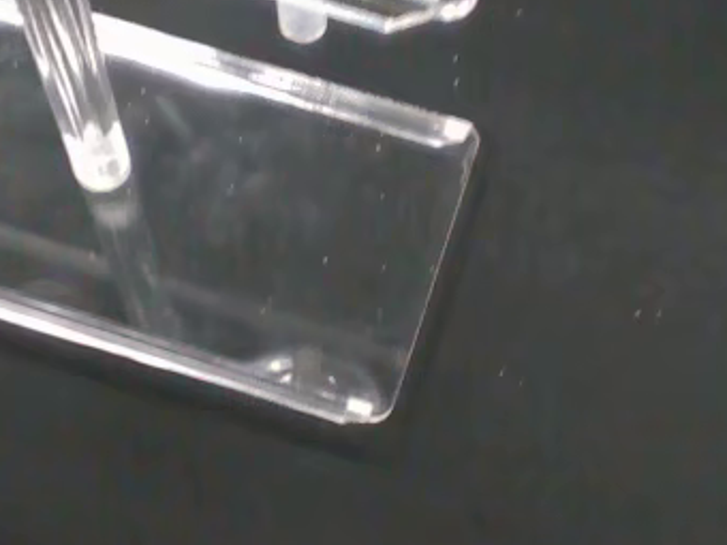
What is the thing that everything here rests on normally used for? Supporting things placed on it
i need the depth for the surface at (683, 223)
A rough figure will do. about 0.38 metres
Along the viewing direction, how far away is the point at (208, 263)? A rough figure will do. about 0.36 metres
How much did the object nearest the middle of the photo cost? Can't tell from the photo.
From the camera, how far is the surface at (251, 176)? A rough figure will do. about 0.38 metres
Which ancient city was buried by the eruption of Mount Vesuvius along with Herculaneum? Pompeii was buried along with Herculaneum in AD 79.
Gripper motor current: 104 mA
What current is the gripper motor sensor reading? The gripper motor current reads 104 mA.
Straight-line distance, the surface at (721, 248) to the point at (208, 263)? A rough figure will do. about 0.15 metres
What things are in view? Clear plastic pieces, a clear rod or tube, a dark surface
